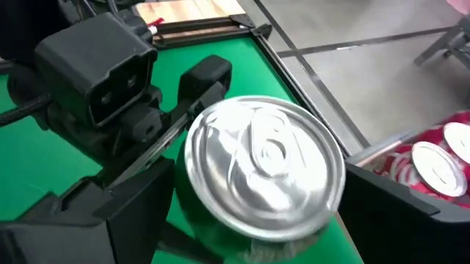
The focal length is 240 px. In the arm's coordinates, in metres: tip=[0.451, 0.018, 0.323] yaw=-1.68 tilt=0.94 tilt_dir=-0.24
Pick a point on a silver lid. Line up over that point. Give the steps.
Silver lid: pixel (265, 176)
Going straight down, the gripper lands at: (257, 170)
Offset right in the image ≈ -0.008 m, ignoring height (the point only appears right of the landing spot because of the viewpoint)
Offset up in the image ≈ -0.018 m
Image right, in the arm's axes = (cos(yaw), sin(yaw)) = (cos(-1.68), sin(-1.68)) = (-0.109, -0.994)
Image up, in the arm's axes = (-sin(yaw), cos(yaw)) = (0.994, -0.109)
Move = offset right × image right + offset up × image up = -0.008 × (-0.109, -0.994) + (-0.018) × (0.994, -0.109) = (-0.017, 0.010) m
Target = tip + move = (0.451, 0.018) + (-0.017, 0.010) = (0.434, 0.028) m
Distance to move = √((-0.017)² + 0.010²) = 0.01972 m
Lined up before moving (within 0.02 m)? 0.01972 < 0.02, so yes
